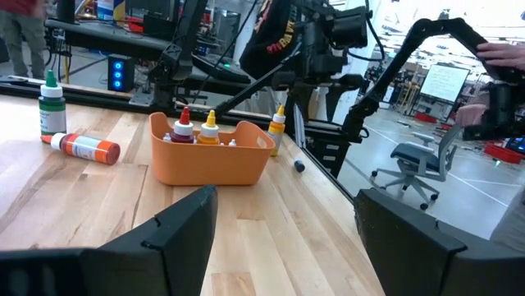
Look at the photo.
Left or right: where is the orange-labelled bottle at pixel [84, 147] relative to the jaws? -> left
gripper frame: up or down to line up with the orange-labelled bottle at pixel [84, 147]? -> down
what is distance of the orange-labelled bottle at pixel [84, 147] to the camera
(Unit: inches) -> 16.8 inches
